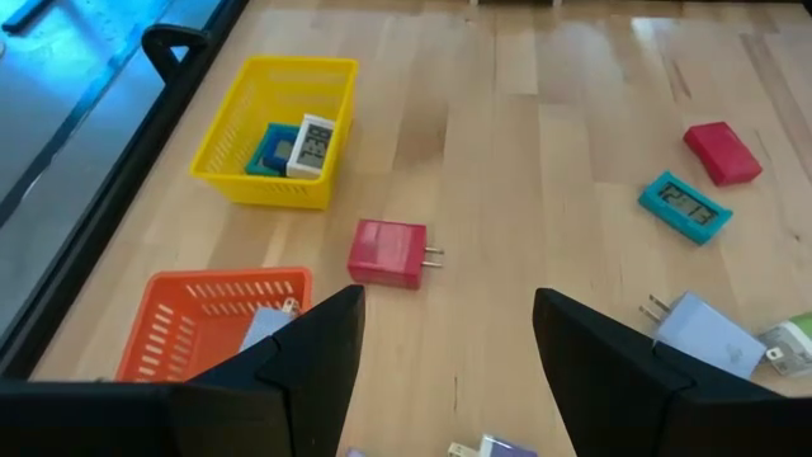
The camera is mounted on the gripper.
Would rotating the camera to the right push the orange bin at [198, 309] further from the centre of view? Yes.
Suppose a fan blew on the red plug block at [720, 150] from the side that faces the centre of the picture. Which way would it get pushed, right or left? Right.
